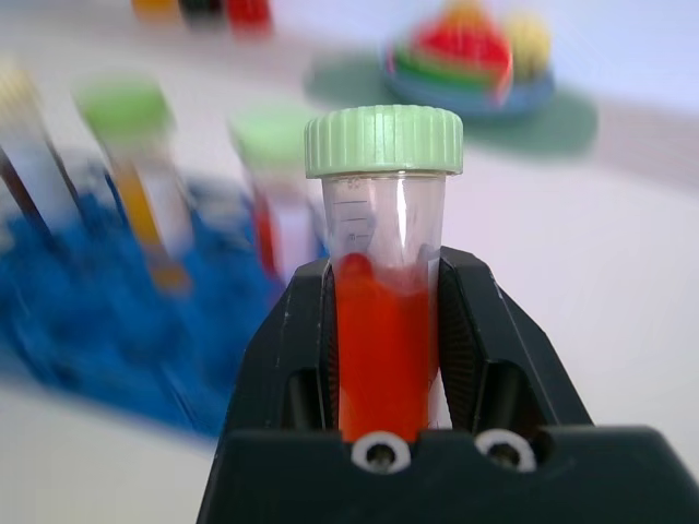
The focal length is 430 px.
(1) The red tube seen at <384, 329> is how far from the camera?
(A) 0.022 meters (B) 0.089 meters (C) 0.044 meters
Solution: (B)
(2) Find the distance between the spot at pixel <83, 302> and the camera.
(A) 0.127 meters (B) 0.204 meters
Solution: (B)
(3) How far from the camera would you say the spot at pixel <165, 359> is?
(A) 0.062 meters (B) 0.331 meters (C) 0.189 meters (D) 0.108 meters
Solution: (C)
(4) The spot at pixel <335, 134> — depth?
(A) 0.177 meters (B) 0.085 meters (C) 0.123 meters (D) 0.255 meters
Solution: (B)
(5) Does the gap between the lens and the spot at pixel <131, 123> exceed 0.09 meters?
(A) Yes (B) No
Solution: (A)
